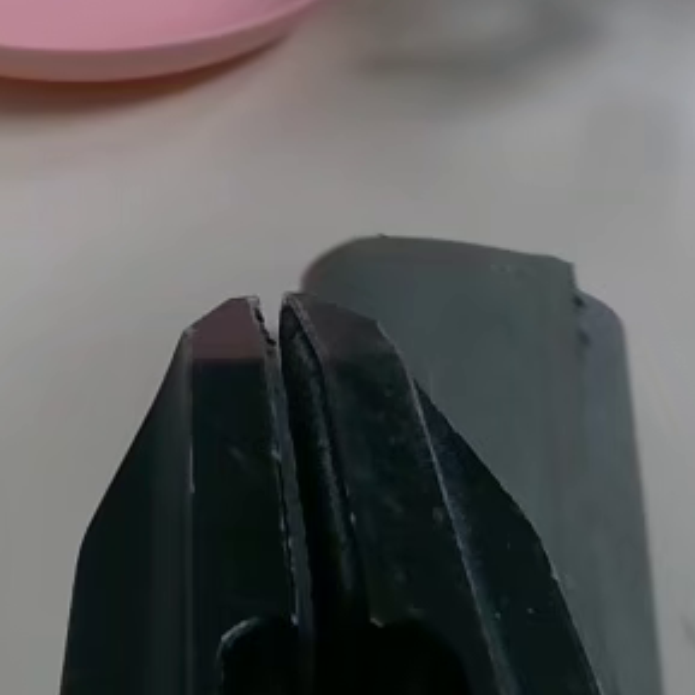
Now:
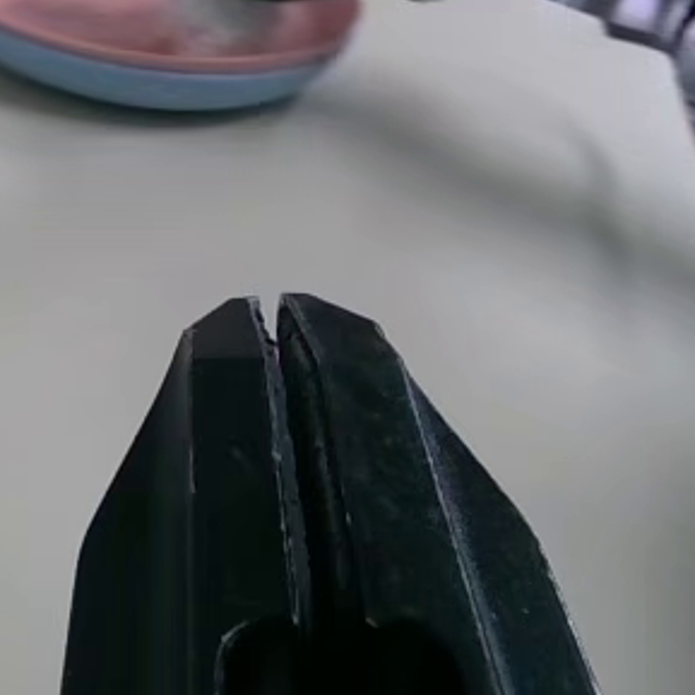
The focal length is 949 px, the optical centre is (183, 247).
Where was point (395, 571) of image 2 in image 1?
on the gripper
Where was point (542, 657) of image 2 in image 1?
on the gripper
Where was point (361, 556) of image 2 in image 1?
on the gripper
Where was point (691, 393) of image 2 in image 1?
out of view
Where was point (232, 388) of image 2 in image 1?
on the gripper
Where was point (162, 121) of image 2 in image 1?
out of view
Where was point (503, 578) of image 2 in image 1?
on the gripper
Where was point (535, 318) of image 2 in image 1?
out of view
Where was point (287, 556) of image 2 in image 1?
on the gripper
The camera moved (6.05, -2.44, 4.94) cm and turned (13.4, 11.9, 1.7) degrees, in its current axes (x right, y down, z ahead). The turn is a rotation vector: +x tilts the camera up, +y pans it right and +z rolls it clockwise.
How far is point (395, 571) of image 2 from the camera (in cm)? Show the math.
Same point in image 1: it moves with the camera, so can't triangulate
Estimated depth ≈ 6.0 cm
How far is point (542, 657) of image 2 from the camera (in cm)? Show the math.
Same point in image 1: it moves with the camera, so can't triangulate
Estimated depth ≈ 5.8 cm
